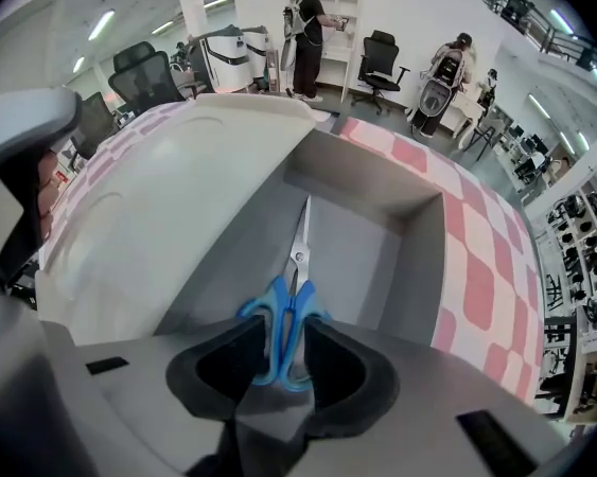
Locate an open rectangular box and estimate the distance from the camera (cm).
<363, 254>, 13.6cm

